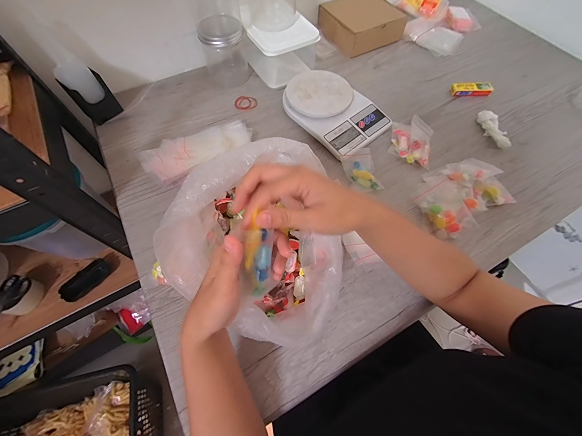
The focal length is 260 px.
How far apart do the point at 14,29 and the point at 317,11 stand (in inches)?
24.16

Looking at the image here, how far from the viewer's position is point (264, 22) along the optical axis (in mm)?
528

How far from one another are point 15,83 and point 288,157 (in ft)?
1.63

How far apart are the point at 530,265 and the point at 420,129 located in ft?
3.16

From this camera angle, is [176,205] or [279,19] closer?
[176,205]

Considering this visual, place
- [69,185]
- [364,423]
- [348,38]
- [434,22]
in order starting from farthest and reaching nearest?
[434,22] > [348,38] > [364,423] > [69,185]

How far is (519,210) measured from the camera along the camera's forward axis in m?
0.43

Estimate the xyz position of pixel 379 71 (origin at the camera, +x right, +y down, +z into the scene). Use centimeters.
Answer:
(21.0, -35.0, 61.0)

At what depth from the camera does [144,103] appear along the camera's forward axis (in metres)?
0.56

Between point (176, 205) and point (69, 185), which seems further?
point (69, 185)

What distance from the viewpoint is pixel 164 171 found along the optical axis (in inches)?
16.15

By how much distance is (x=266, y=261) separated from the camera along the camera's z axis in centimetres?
23.2

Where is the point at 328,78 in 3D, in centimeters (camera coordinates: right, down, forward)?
(8.1, -29.9, 54.9)

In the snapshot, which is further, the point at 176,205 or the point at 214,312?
the point at 176,205

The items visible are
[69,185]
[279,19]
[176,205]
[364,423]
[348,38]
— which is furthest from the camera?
[348,38]

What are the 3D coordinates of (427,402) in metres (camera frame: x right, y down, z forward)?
(0.212, 0.288, 0.397)

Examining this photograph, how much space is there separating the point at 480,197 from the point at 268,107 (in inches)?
17.23

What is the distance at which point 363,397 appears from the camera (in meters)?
0.44

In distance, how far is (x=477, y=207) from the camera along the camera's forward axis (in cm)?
41.0

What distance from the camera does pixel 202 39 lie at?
50.5 cm

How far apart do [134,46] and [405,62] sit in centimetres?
61.6

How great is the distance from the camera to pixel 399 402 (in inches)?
16.49

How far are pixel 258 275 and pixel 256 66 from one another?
1.802 ft
